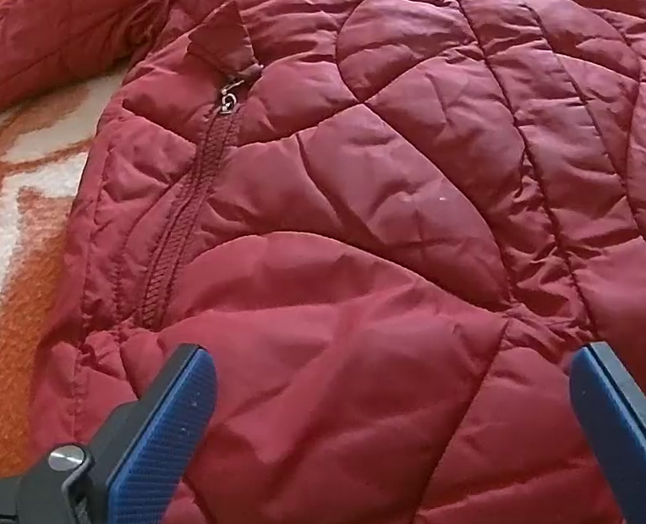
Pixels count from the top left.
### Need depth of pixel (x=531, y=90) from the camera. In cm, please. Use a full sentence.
From the viewpoint of this photo, pixel (x=531, y=90) is 23.9 cm away.

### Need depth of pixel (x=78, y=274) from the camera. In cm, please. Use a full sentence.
From the viewpoint of this photo, pixel (x=78, y=274) is 21.1 cm away.

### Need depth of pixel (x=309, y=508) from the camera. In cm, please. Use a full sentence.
From the viewpoint of this photo, pixel (x=309, y=508) is 15.4 cm away.

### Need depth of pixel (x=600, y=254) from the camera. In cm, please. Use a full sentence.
From the viewpoint of this photo, pixel (x=600, y=254) is 19.4 cm away.

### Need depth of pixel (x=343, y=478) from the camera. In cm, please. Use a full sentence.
From the viewpoint of this photo, pixel (x=343, y=478) is 15.7 cm away.

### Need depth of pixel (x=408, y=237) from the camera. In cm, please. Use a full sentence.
From the viewpoint of this photo, pixel (x=408, y=237) is 20.7 cm away.

